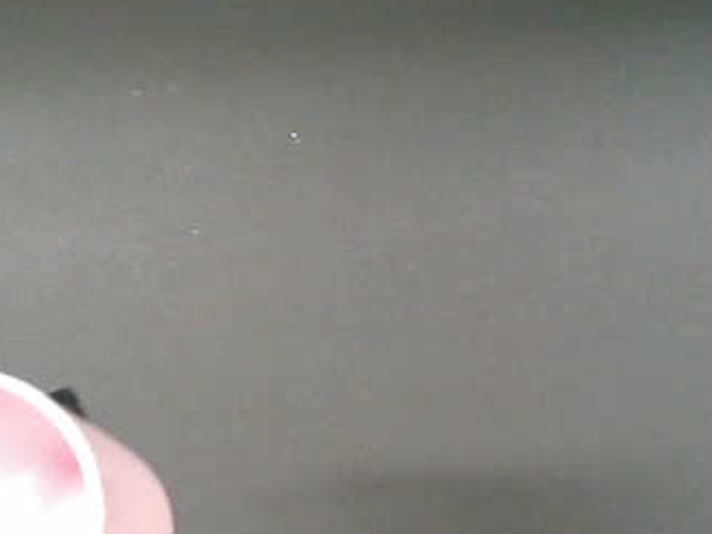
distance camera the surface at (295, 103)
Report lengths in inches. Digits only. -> 20.7
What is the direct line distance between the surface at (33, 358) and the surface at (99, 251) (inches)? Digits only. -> 3.2
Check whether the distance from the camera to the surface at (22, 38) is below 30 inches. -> yes
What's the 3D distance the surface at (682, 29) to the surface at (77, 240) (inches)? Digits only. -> 15.2
